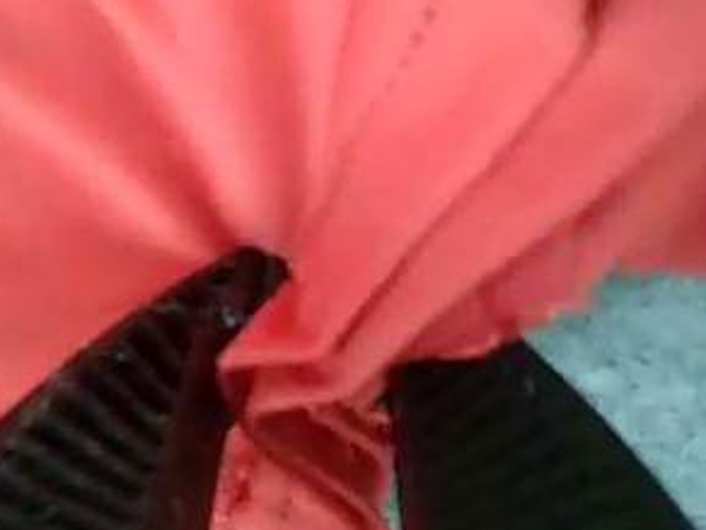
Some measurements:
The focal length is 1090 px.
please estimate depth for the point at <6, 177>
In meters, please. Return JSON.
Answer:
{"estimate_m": 0.144}
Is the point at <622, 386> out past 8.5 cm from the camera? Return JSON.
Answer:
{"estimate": true}
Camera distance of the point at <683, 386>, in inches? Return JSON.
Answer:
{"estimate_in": 4.9}
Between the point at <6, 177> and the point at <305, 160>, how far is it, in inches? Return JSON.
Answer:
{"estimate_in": 1.6}
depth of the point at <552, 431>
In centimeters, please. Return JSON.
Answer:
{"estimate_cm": 10.3}
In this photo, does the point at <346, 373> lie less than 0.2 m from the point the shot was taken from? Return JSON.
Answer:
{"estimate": true}
